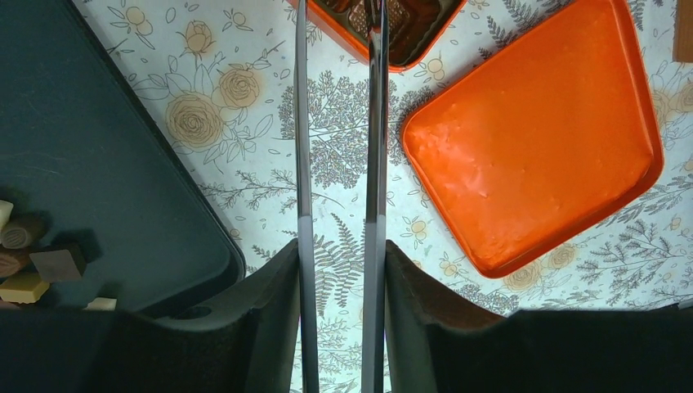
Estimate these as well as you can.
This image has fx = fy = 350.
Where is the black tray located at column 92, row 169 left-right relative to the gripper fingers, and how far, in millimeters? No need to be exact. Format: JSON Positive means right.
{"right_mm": -184}
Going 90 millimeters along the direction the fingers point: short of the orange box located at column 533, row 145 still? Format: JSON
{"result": true}
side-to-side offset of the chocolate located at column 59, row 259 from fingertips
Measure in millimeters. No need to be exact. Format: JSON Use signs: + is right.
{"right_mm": -213}
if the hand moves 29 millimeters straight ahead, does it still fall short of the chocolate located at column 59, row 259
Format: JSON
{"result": true}
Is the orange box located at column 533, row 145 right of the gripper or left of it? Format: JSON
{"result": "right"}
